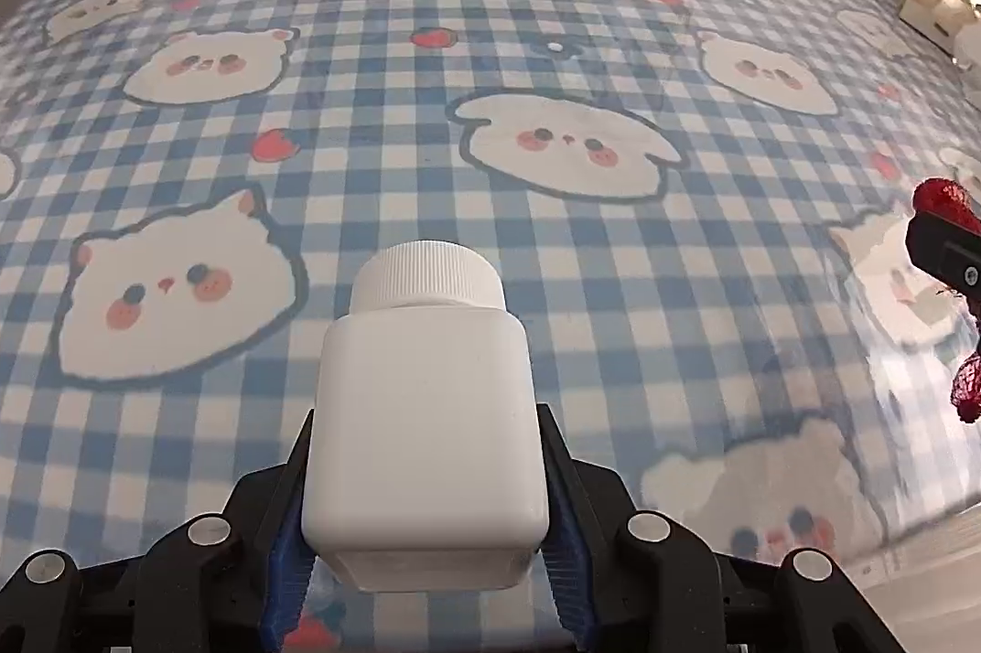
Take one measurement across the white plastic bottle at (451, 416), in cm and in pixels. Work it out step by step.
Real size ≈ 3.9 cm
Endpoints: (313, 418), (537, 415)
Size in the image = √((537 - 313)² + (418 - 415)²) = 224 px
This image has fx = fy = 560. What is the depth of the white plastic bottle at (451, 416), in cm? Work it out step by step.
Depth = focal length · real size / size in the image = 560 · 3.9 / 224 = 9.8 cm
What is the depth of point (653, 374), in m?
0.180
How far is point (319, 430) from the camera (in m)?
0.094
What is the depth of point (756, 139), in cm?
25.1
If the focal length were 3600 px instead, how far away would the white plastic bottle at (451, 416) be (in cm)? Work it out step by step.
Depth = focal length · real size / size in the image = 3600 · 3.9 / 224 = 62.7 cm
